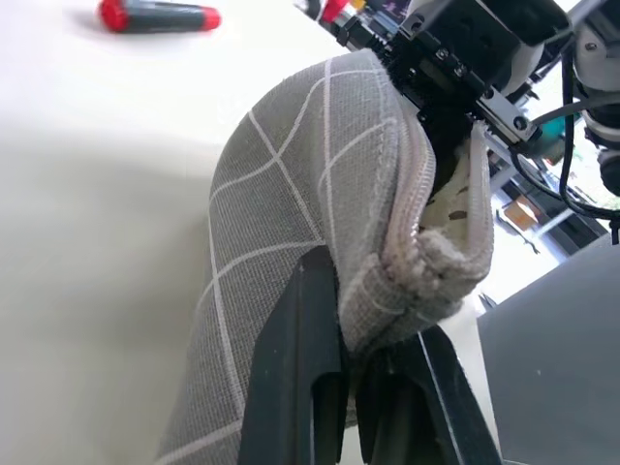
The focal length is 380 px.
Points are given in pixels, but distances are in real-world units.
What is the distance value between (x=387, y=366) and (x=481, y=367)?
239mm

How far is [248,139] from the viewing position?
0.483ft

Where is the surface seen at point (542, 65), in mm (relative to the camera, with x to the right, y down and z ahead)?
(113, -82, 183)

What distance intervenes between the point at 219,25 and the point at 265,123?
307mm

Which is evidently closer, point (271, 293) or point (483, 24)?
point (271, 293)

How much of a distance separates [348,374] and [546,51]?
182 millimetres

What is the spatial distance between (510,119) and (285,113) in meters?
0.09

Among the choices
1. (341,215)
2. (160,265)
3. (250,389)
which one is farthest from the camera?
(160,265)

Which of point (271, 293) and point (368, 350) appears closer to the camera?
point (368, 350)

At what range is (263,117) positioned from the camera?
14.6cm

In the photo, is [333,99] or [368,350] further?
[333,99]

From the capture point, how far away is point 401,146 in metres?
0.08

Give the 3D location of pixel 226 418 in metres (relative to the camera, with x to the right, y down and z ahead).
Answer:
(-0.017, 0.038, 0.078)

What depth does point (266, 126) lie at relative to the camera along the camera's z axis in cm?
14.2

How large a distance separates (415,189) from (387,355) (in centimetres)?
3.0

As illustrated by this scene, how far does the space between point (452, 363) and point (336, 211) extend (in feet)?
0.12

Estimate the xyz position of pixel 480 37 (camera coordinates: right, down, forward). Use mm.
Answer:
(71, -81, 155)

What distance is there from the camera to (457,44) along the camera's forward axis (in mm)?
154

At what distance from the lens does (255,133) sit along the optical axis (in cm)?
14.6

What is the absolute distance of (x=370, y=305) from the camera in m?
0.06

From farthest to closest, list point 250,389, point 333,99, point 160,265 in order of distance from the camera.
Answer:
point 160,265
point 333,99
point 250,389

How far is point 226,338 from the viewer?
0.09 meters

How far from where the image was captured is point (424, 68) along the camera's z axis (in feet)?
0.51
